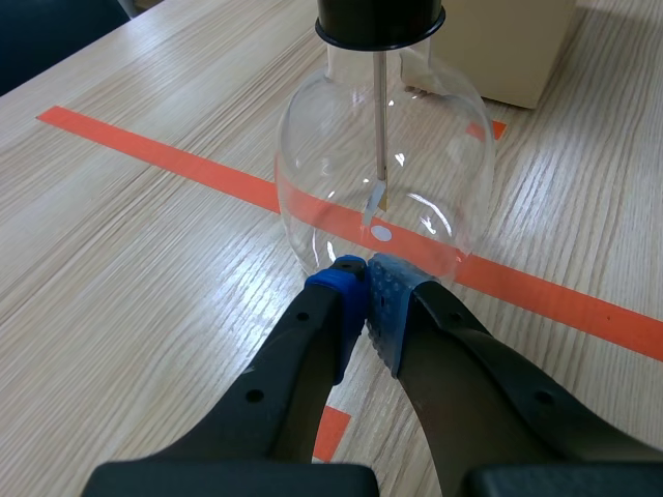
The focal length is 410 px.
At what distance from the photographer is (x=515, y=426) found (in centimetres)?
7.3

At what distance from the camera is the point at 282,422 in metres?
0.070

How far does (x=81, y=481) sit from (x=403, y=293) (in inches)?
5.92

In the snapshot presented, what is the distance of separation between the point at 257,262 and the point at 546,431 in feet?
0.561

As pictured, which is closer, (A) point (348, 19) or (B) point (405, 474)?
(A) point (348, 19)

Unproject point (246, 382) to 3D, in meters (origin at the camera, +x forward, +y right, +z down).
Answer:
(0.079, -0.017, 0.025)

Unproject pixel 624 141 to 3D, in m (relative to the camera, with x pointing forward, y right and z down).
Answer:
(0.250, 0.180, -0.072)

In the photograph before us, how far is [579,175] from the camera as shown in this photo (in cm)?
23.6

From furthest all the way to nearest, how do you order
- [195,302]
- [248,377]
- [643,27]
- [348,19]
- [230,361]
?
[643,27], [195,302], [230,361], [348,19], [248,377]

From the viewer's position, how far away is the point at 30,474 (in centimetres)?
16.3

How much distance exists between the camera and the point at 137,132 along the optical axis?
0.299 meters

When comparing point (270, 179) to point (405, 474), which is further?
point (270, 179)

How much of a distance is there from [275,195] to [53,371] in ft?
0.474

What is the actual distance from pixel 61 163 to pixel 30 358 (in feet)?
0.504

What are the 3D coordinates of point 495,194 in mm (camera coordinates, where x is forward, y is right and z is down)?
(233, 92, -36)

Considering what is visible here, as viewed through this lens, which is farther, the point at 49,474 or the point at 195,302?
the point at 195,302

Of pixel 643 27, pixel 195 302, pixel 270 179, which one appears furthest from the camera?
pixel 643 27

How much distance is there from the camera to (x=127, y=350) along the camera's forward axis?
192 millimetres

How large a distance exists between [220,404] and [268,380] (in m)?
0.010

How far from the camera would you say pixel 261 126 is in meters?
0.290

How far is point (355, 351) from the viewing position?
182 mm

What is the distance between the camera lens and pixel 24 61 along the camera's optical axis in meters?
0.394

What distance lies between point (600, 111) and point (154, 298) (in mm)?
302
